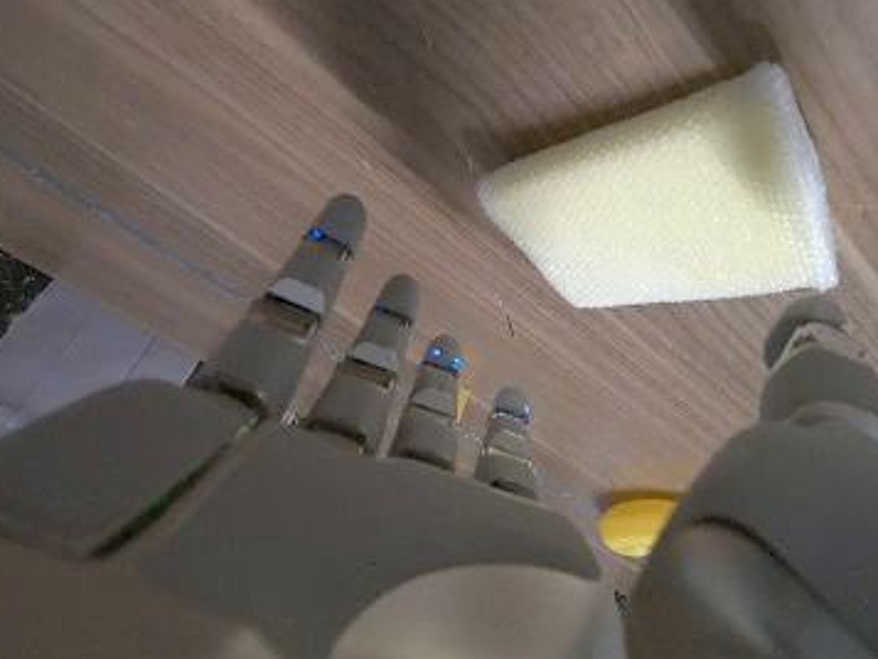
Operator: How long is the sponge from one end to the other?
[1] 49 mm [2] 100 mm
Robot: 2
